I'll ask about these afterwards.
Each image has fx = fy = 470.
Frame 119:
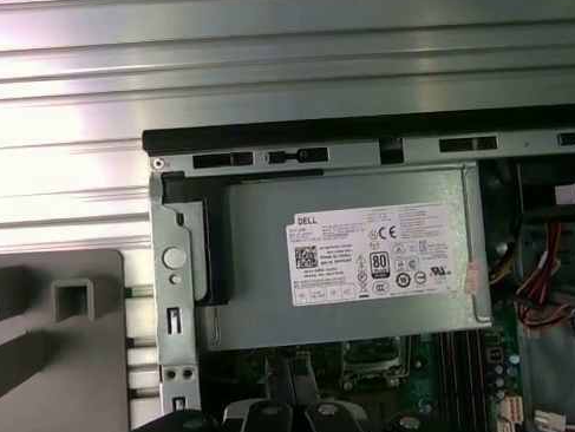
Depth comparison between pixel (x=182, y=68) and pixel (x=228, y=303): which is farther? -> pixel (x=182, y=68)
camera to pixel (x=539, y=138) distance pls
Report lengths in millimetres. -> approx. 219 mm
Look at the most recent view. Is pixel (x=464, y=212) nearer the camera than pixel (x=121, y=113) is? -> yes
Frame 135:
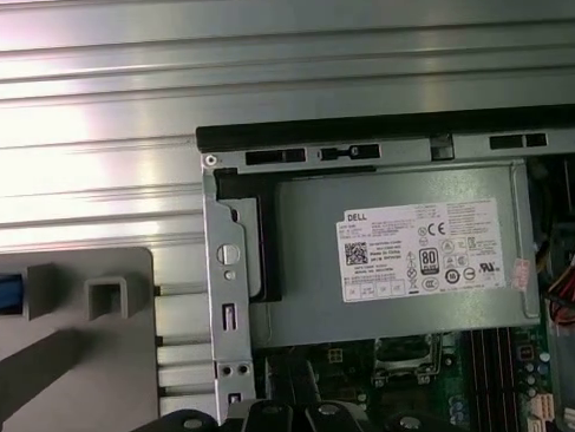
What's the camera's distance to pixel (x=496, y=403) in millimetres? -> approx. 365 mm
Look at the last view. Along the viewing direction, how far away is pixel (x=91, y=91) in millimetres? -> approx. 362 mm
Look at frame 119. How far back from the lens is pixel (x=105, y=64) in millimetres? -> approx. 363 mm
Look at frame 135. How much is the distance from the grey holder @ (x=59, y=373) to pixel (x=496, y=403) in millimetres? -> approx. 324 mm
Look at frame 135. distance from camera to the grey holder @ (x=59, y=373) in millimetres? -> approx. 326 mm
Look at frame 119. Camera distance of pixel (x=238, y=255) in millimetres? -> approx. 214 mm
